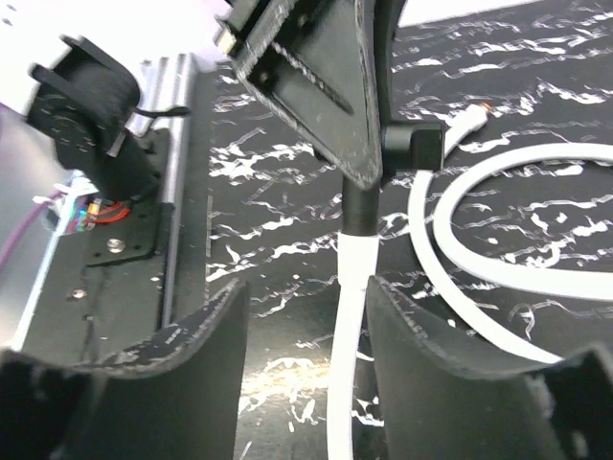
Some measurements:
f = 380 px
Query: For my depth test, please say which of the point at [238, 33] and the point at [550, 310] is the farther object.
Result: the point at [550, 310]
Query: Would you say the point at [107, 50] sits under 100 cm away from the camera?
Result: yep
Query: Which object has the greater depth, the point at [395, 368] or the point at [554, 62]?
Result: the point at [554, 62]
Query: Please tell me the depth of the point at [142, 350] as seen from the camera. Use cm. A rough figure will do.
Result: 8 cm
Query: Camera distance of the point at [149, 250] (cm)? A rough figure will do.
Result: 36 cm
